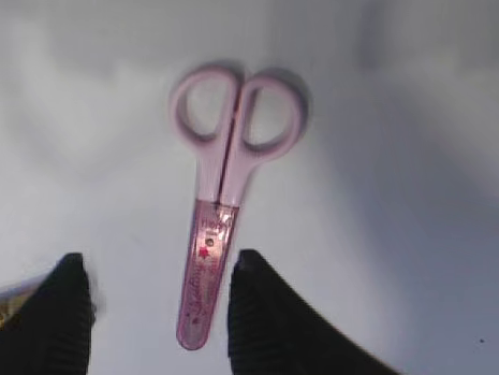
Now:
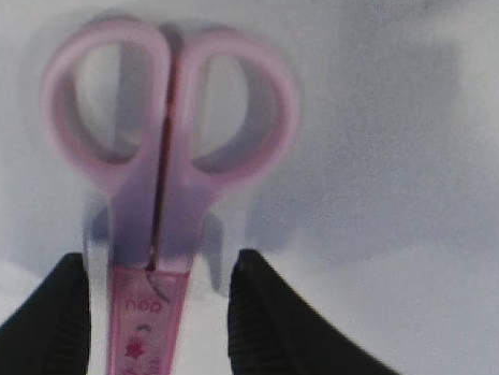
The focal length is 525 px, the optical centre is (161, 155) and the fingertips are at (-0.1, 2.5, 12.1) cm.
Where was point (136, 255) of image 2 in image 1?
[210, 193]
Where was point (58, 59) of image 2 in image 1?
[180, 87]
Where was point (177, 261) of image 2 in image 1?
[233, 200]
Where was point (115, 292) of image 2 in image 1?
[196, 214]
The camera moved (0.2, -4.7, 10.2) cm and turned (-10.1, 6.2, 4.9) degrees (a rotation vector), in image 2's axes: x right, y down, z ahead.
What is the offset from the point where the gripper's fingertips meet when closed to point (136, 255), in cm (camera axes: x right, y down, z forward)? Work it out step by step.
Same point in image 1: (210, 193)
Lens distortion: small
Corrected for the turn = (210, 193) rotated by (10.1, -6.2, -4.9) degrees = (152, 98)
Shift in y = 98 - 255 = -157 px
Pixels from centre = 98 - 155 = -57 px
Depth = (focal length × move down - pixels from centre × move ahead) / shift = (525 × (-4.7) - (-57) × 10.2) / (-157) = (-2467.5 - (-581.4)) / (-157) = -1886.1 / (-157) = 12.0 cm
Right of the camera = (x - centre x) × depth / focal length = (136 - 161) × 12.0 / 525 = -0.6 cm
Down from the camera = (y - centre y) × depth / focal length = (255 - 155) × 12.0 / 525 = 2.3 cm
Offset = (right, down, depth) - fingertips = (-0.6, 2.3, 12.0) - (-0.1, 2.5, 12.1) = (-0.5, -0.2, -0.1) cm
Would closing now pinch that exact spot? yes
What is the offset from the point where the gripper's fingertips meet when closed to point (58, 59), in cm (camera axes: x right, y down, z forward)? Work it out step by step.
Same point in image 1: (180, 87)
Lens distortion: small
Corrected for the turn = (180, 87) rotated by (10.1, -6.2, -4.9) degrees = (112, -10)
Shift in y = -10 - 59 = -69 px
Pixels from centre = -10 - 155 = -165 px
Depth = (focal length × move down - pixels from centre × move ahead) / shift = (525 × (-4.7) - (-165) × 10.2) / (-69) = (-2467.5 - (-1683)) / (-69) = -784.5 / (-69) = 11.4 cm
Right of the camera = (x - centre x) × depth / focal length = (58 - 161) × 11.4 / 525 = -2.2 cm
Down from the camera = (y - centre y) × depth / focal length = (59 - 155) × 11.4 / 525 = -2.1 cm
Offset = (right, down, depth) - fingertips = (-2.2, -2.1, 11.4) - (-0.1, 2.5, 12.1) = (-2.1, -4.6, -0.7) cm
Would closing now pinch that exact spot? no
